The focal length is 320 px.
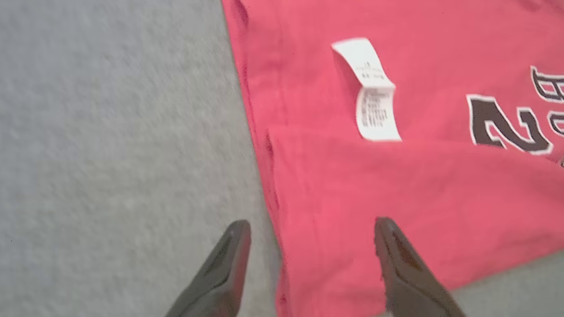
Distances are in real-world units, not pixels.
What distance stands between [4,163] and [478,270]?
0.236 m

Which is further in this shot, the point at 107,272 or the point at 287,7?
the point at 287,7

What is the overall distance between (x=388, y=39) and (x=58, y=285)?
0.663 feet

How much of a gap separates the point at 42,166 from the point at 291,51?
118 mm

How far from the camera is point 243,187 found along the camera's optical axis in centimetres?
14.8

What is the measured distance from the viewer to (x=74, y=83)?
0.137 meters

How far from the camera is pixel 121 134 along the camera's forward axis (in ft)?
0.452

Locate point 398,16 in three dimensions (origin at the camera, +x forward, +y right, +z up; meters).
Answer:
(0.205, 0.072, 0.087)

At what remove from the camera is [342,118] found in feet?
0.557

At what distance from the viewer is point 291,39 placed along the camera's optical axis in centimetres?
17.2

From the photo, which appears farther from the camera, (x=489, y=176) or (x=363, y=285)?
(x=489, y=176)

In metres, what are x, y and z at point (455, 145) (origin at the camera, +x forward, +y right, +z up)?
(0.184, 0.102, 0.008)

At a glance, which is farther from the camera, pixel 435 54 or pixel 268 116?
pixel 435 54

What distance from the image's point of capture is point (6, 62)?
0.132m

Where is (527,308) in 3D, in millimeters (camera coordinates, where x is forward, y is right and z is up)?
(207, 180, -109)

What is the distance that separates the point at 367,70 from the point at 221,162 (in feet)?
0.302

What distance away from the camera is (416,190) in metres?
0.175

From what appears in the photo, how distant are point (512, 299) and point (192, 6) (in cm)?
26.7

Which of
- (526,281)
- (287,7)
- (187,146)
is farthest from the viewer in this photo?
(526,281)

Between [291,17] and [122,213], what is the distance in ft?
0.409

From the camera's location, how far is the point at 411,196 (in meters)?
0.173

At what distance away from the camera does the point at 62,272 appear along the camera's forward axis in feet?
0.392

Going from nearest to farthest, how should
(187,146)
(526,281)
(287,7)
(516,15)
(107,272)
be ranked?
(107,272) < (187,146) < (287,7) < (526,281) < (516,15)
